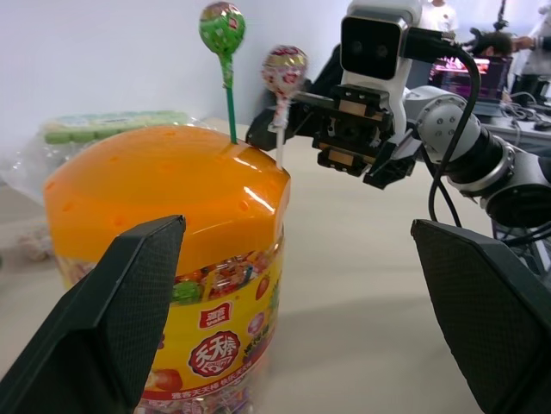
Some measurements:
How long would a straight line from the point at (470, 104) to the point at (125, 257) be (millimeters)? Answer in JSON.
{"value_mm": 285}

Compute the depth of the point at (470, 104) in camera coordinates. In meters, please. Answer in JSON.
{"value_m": 0.264}

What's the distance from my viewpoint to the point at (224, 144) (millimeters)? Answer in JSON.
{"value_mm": 195}

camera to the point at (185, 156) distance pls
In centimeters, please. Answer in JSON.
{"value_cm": 17.3}

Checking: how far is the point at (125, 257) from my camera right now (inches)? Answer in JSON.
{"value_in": 2.7}

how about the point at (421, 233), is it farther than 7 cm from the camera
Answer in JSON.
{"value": true}

